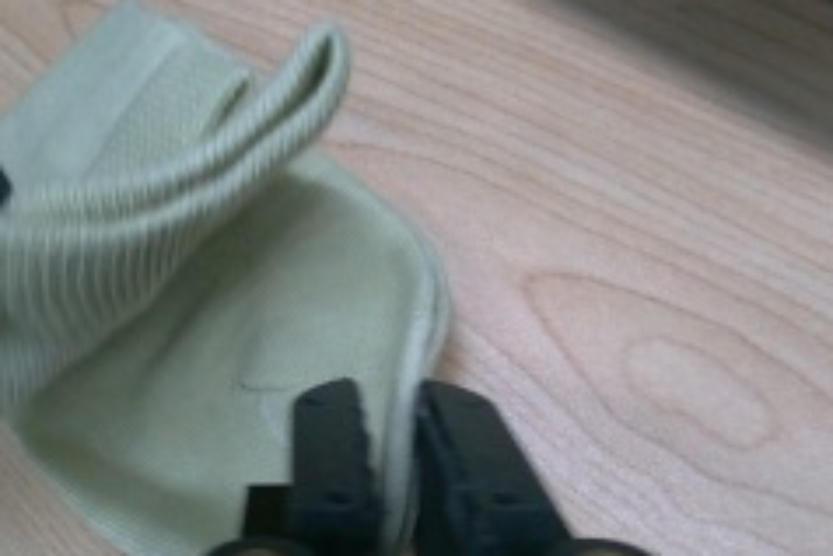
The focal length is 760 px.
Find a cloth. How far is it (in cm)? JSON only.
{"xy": [124, 368], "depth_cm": 12.4}
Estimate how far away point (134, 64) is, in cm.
13.2
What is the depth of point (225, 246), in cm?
12.7
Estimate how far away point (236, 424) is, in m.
0.117
